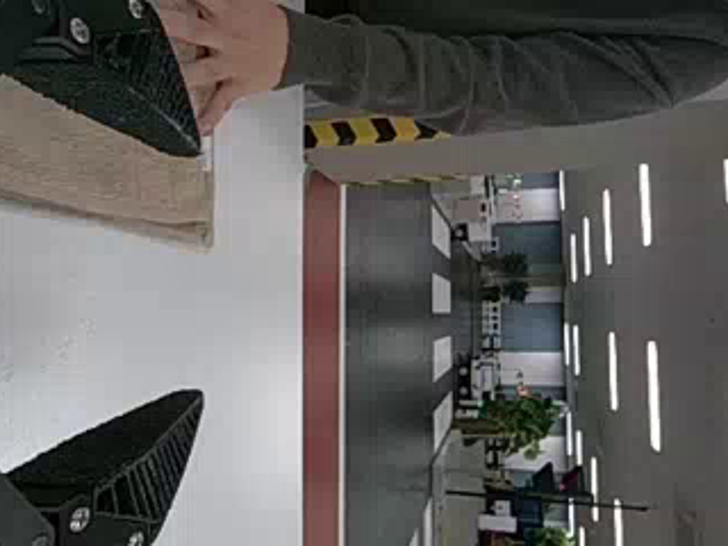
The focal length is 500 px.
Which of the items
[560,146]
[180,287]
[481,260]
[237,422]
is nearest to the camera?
[180,287]

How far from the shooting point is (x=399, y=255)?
4759 millimetres

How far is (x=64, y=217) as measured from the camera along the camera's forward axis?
27.5cm

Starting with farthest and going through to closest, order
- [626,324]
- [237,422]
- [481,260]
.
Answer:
[481,260] > [626,324] > [237,422]

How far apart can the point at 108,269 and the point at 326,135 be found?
2.131 m

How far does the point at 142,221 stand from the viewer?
1.076ft

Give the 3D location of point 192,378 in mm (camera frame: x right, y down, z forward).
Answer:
(-128, 79, 377)

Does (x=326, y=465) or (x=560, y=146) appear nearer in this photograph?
(x=560, y=146)

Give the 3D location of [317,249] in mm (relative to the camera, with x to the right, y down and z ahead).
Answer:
(-264, -139, 2882)

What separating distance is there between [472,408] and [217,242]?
9341 millimetres

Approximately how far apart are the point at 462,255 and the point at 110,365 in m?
8.947

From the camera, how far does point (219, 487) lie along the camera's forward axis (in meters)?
0.406

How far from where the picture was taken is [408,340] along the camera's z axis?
5.112 m

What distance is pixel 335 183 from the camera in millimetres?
3172

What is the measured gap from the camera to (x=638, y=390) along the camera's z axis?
21.621ft

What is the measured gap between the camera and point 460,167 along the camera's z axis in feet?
8.841

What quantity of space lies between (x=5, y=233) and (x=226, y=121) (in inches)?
8.72

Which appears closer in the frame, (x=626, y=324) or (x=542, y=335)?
(x=626, y=324)

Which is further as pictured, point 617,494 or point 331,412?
point 617,494

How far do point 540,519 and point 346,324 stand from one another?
9.034m

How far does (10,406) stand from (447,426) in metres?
7.884

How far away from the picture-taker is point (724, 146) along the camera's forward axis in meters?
2.267

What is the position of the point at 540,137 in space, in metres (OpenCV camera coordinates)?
(0.819, -0.629, 2.236)
